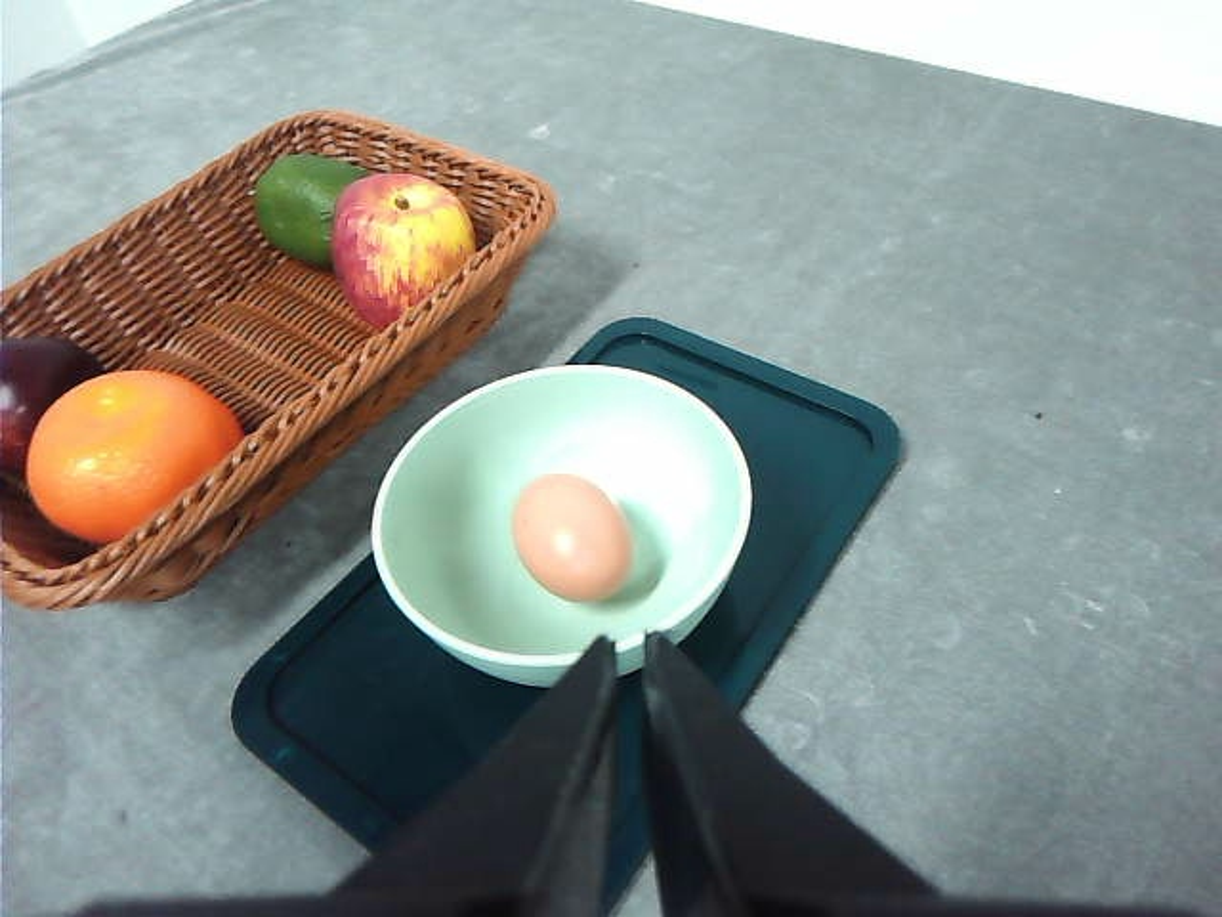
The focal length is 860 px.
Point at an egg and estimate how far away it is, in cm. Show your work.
Position in the image: (569, 530)
Edge pixels: (523, 489), (620, 586)
Apparent size = √((620 - 523)² + (586 - 489)²) = 137 px
Physical size ≈ 5.6 cm
Distance = focal length × physical size / apparent size = 860 × 5.6 / 137 = 35.2 cm
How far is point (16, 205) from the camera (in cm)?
58.0
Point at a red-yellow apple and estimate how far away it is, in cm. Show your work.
Position in the image: (401, 237)
Edge pixels: (338, 277), (451, 193)
Apparent size = √((451 - 338)² + (277 - 193)²) = 141 px
Physical size ≈ 6.8 cm
Distance = focal length × physical size / apparent size = 860 × 6.8 / 141 = 41.5 cm
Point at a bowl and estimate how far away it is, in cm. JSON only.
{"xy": [631, 430], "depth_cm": 35.6}
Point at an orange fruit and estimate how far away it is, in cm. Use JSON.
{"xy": [125, 438], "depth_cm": 33.1}
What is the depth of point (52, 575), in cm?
29.8
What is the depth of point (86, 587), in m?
0.29
